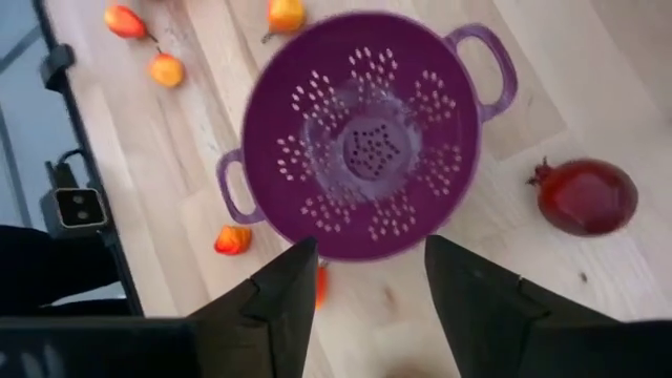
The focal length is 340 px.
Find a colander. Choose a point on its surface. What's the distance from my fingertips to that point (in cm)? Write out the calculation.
Where the fingertips would meet: at (370, 249), depth ≈ 10.9 cm
Colander: at (368, 113), depth ≈ 25.7 cm
Ahead = object depth − fingertip depth = 25.7 − 10.9 = 14.8 cm
Right of the fingertips ≈ 1.3 cm
Down from the fingertips ≈ -7.7 cm
Straight-line distance = √(ahead² + right² + down²) = √(14.8² + 1.3² + (-7.7)²) = 16.7 cm
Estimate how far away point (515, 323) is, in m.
0.061
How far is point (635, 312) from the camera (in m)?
0.213
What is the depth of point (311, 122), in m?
0.259
